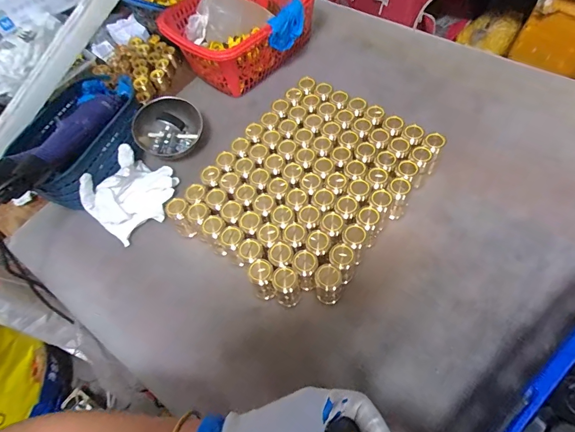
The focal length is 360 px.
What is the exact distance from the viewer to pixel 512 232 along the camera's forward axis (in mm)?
488

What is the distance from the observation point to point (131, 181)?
0.562 m

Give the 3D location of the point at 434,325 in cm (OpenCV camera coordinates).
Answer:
(17.5, 13.1, 43.4)

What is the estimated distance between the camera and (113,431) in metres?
0.304

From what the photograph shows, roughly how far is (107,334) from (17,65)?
19.96 inches

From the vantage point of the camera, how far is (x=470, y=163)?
0.548 metres

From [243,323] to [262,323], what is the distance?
0.081ft

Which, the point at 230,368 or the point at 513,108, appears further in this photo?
the point at 513,108

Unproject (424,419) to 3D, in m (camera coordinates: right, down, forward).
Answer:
(0.147, 0.218, 0.390)

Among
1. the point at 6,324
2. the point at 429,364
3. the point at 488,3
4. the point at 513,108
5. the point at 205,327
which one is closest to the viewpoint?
the point at 429,364

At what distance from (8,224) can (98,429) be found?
450mm

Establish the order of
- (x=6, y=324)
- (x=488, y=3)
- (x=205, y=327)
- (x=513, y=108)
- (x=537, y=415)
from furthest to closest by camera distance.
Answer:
1. (x=488, y=3)
2. (x=6, y=324)
3. (x=513, y=108)
4. (x=205, y=327)
5. (x=537, y=415)

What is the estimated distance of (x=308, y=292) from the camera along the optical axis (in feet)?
1.569

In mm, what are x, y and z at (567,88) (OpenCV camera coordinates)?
(458, -208, 593)

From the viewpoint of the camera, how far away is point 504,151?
54.7 centimetres

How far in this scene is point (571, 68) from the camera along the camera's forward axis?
3.682ft

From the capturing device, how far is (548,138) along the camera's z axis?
0.547 meters

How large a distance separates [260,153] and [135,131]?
22.7cm

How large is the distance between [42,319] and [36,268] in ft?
1.190

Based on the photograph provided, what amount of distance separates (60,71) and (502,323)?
2.330 ft

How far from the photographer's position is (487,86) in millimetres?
621

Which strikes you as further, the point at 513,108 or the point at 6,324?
the point at 6,324
